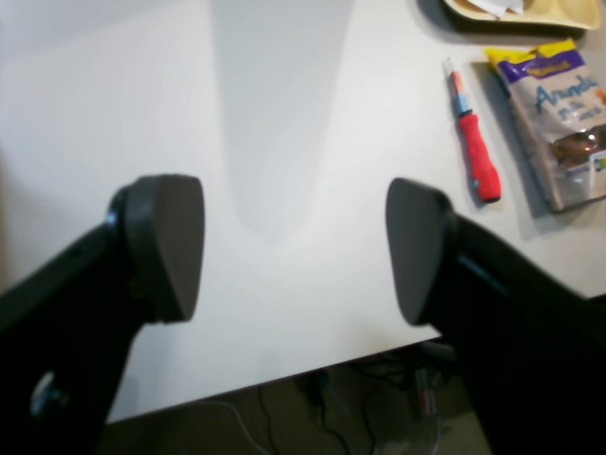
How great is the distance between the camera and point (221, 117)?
0.781 ft

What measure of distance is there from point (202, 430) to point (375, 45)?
921 mm

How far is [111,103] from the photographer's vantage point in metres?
0.212

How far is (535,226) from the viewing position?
343 millimetres

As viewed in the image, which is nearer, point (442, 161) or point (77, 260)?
point (77, 260)

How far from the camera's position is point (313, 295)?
244 millimetres

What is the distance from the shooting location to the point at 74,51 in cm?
20.8

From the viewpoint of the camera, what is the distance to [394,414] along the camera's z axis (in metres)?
1.051

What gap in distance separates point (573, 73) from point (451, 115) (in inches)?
5.32

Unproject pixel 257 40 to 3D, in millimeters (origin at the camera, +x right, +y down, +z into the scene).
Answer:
(-34, -140, 258)

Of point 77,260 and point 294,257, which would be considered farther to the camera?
point 294,257

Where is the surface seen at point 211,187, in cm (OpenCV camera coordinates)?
(-6.1, -2.7, 22.8)

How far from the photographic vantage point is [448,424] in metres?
1.110

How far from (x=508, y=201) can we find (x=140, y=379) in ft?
1.111

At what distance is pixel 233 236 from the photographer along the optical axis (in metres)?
0.229

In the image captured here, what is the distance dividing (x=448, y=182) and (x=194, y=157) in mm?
216

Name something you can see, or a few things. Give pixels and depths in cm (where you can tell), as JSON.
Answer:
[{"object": "tray", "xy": [521, 14]}, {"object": "red-handled screwdriver", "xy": [476, 157], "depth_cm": 30.8}, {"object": "snack bag", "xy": [567, 127], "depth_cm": 31.0}]

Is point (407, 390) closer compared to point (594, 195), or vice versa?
point (594, 195)
